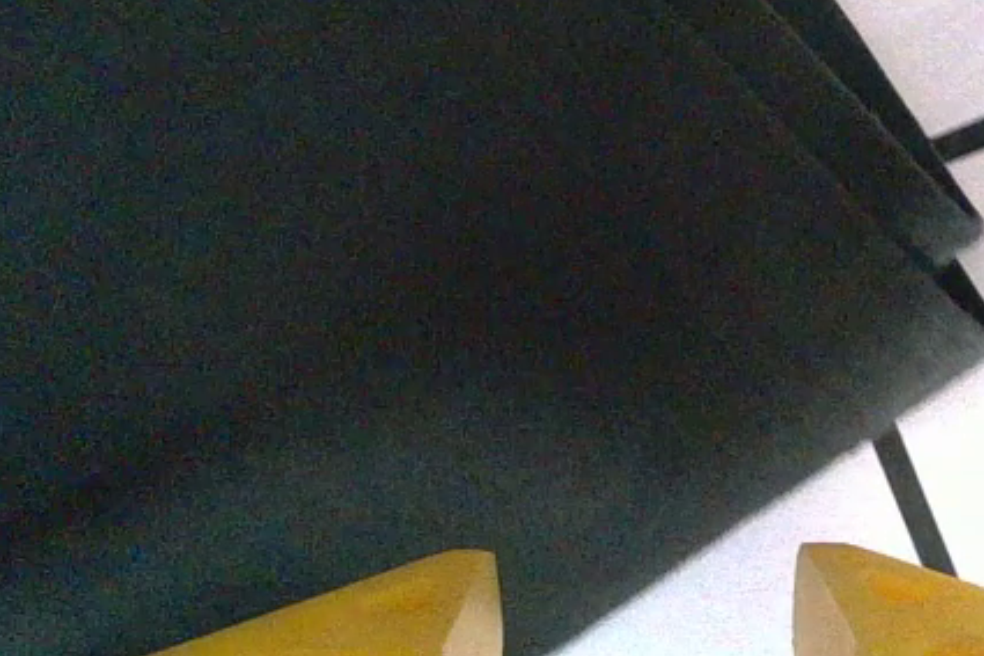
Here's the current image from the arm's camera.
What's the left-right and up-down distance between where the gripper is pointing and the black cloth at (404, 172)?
Approximately 3.6 centimetres to the left and 2.2 centimetres up.

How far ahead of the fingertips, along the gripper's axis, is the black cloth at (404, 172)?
Roughly 6.1 centimetres.

